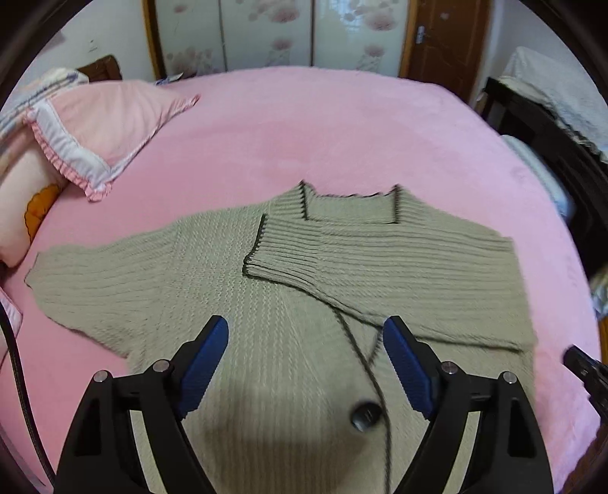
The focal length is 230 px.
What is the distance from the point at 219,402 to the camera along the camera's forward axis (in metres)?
0.160

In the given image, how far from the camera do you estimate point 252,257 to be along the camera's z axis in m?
0.237

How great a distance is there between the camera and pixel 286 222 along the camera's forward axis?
26.7 centimetres

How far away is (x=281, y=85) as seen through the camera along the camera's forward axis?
65.9cm

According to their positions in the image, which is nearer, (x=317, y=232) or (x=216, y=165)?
(x=317, y=232)

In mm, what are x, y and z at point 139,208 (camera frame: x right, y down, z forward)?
(-264, -79, 301)

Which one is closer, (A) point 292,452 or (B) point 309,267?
(A) point 292,452

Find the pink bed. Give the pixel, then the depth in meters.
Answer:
[304, 125], 0.439 meters

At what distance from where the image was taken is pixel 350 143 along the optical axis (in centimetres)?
39.8

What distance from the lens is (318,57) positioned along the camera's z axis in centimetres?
125.7

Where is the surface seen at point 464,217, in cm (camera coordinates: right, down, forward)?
(24.8, -6.2, 29.3)

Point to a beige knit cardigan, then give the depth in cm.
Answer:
(265,304), 21.0 cm

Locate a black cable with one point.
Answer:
(15, 360)

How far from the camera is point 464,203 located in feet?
1.024

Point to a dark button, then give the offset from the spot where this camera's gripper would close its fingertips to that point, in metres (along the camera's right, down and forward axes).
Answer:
[364, 416], offset (0.051, 0.097, 0.026)

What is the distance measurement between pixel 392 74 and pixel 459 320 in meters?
1.886

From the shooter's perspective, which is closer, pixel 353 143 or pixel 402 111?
pixel 353 143

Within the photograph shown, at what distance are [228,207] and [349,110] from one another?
439 mm

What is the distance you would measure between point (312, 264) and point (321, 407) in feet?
0.448

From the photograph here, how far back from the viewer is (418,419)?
15.2 cm

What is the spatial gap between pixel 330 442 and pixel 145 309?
0.220m
